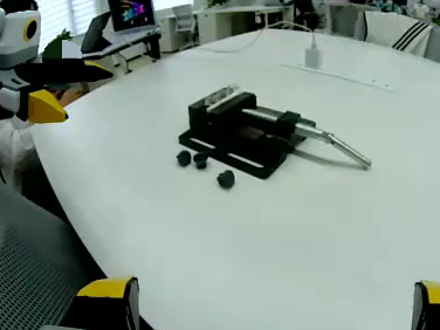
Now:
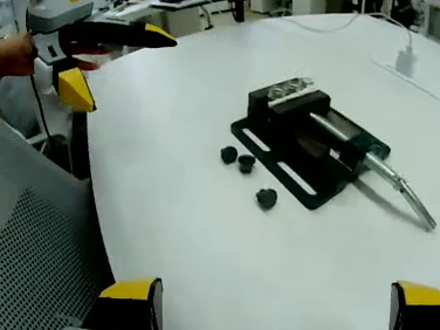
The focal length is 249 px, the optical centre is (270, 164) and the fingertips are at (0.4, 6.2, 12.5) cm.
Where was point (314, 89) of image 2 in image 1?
[240, 91]
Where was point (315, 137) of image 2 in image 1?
[251, 126]
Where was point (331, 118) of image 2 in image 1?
[260, 110]
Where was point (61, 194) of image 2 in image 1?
[42, 226]
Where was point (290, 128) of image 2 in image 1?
[229, 124]
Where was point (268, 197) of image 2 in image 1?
[227, 177]
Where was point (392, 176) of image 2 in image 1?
[321, 133]
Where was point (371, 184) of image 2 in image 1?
[307, 149]
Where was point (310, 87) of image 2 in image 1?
[237, 90]
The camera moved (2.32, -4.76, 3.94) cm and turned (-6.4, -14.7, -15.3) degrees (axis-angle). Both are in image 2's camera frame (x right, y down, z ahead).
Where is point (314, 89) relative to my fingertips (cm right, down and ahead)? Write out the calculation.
Same point in image 1: (240, 91)
Lens distortion: small
With the camera's turn undone = (240, 91) rotated by (6.4, 14.7, 15.3) degrees = (329, 62)
Parallax in y = 62 − 89 = -27 px
Pixels from centre = 62 − 164 = -102 px
Depth = (focal length × move down − pixels from centre × move ahead) / parallax = (249 × (-4.76) − (-102) × 3.94) / (-27) = (-1185.24 − (-401.88)) / (-27) = -783.36 / (-27) = 29.0 cm
Right of the camera ≈ 5.4 cm
Down from the camera ≈ -9.1 cm
From the fingertips = (right, down, depth) − fingertips = (5.4, -9.1, 29.0) − (0.4, 6.2, 12.5) = (5.0, -15.3, 16.5) cm
Between the fingers? no
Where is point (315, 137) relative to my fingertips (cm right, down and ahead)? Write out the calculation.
Same point in image 1: (251, 126)
Lens distortion: small
With the camera's turn undone = (251, 126) rotated by (6.4, 14.7, 15.3) degrees = (330, 101)
Parallax in y = 101 − 137 = -36 px
Pixels from centre = 101 − 164 = -63 px
Depth = (focal length × move down − pixels from centre × move ahead) / parallax = (249 × (-4.76) − (-63) × 3.94) / (-36) = (-1185.24 − (-248.22)) / (-36) = -937.02 / (-36) = 26.0 cm
Right of the camera = (x − centre x) × depth / focal length = (315 − 270) × 26.0 / 249 = 4.7 cm
Down from the camera = (y − centre y) × depth / focal length = (137 − 164) × 26.0 / 249 = -2.8 cm
From the fingertips = (right, down, depth) − fingertips = (4.7, -2.8, 26.0) − (0.4, 6.2, 12.5) = (4.3, -9.0, 13.5) cm
Between the fingers? no
